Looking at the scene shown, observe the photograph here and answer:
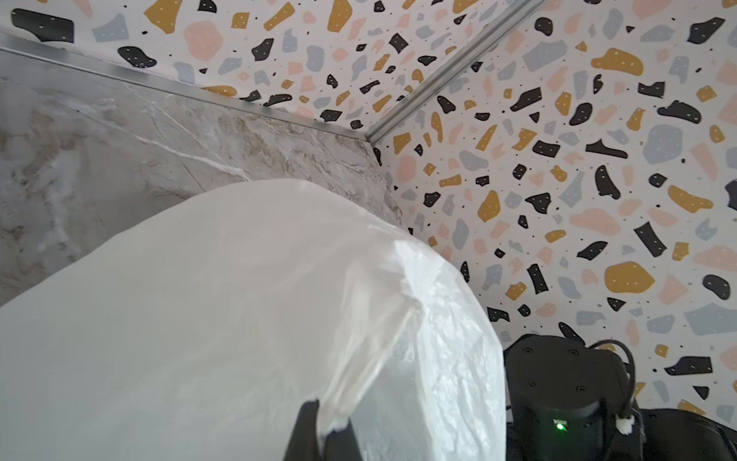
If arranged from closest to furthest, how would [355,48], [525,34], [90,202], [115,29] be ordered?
[90,202] → [115,29] → [355,48] → [525,34]

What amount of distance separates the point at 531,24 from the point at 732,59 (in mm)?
299

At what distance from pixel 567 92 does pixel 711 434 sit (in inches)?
23.65

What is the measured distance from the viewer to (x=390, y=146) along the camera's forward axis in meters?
0.920

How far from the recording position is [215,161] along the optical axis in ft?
1.564

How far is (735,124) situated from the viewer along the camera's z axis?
64.0 cm

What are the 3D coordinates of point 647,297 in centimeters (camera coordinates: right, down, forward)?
(48.6, 10.9, 71.3)

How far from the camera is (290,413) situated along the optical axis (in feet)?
0.643

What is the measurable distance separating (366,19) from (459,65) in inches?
11.49

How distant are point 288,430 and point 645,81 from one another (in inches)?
30.89

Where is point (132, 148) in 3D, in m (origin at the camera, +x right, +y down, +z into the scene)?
(-0.272, -0.088, 0.390)

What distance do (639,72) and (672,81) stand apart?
0.158 feet

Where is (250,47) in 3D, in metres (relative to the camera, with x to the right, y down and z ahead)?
(-0.181, -0.257, 0.528)

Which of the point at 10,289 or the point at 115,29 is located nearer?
the point at 10,289

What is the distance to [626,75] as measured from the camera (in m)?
0.692

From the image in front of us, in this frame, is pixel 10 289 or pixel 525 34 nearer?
pixel 10 289

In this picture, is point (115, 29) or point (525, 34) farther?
point (525, 34)

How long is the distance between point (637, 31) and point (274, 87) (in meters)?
0.633

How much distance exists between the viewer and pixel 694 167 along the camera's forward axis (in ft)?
2.187

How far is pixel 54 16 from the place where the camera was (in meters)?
0.362

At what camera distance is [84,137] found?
0.352m

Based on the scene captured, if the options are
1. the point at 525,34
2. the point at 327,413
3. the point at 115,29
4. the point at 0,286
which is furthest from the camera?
the point at 525,34

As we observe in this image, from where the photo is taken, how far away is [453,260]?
867mm
